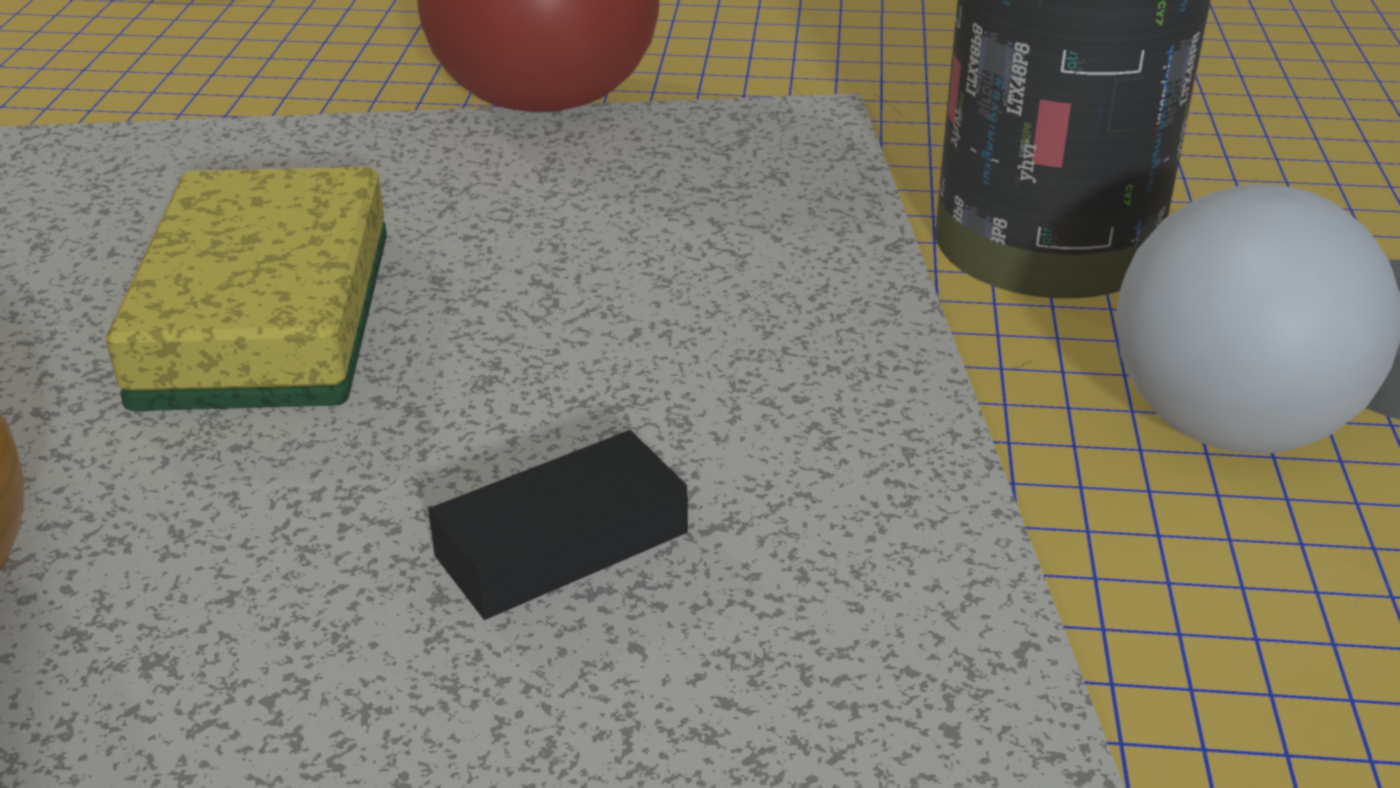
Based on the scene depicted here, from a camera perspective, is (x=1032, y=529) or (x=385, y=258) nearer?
(x=1032, y=529)

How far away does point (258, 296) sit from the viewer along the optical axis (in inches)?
16.26

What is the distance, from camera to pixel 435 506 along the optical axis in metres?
0.359

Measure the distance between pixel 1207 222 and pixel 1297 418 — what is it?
0.051 metres

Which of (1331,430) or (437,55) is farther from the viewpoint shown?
(437,55)

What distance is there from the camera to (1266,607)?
1.165 feet

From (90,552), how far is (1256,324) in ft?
0.906

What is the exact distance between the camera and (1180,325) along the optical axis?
36.8 cm

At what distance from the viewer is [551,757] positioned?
31.7 centimetres

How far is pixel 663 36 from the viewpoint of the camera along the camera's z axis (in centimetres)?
61.6

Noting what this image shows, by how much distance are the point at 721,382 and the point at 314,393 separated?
10.8 cm

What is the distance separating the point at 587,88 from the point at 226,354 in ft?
0.588

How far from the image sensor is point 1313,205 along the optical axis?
0.370 meters

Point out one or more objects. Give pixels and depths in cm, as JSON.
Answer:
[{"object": "ball", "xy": [1259, 318], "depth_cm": 35.8}, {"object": "sponge", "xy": [252, 291], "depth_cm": 41.5}]

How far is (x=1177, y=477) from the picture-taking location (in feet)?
1.289

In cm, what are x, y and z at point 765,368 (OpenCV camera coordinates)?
(1.8, -0.7, 42.8)

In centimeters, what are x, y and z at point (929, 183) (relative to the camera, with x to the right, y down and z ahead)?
(7.6, -7.0, 51.8)

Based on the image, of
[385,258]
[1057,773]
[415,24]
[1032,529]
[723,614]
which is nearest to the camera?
[1057,773]
